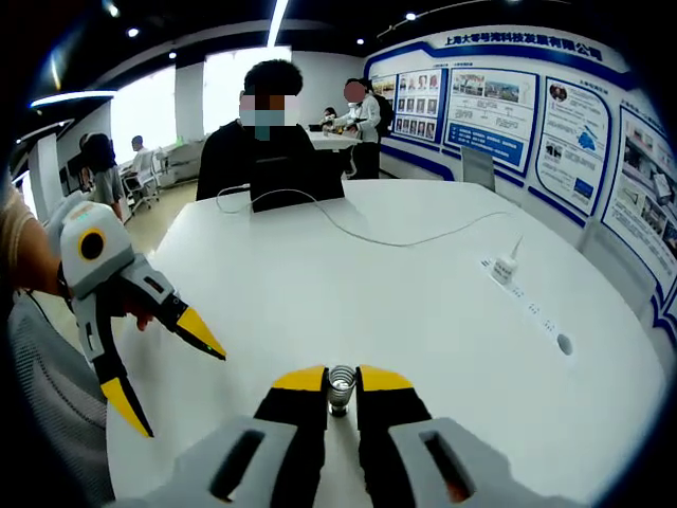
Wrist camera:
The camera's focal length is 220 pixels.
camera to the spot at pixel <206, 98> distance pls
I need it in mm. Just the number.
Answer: 2756
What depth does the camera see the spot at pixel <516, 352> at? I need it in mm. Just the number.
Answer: 195
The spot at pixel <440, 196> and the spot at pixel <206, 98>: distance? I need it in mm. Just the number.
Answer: 4570
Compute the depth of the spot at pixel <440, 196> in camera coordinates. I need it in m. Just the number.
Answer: 0.625
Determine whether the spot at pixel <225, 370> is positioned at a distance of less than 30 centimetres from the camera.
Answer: yes
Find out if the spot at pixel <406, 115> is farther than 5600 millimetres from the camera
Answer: no
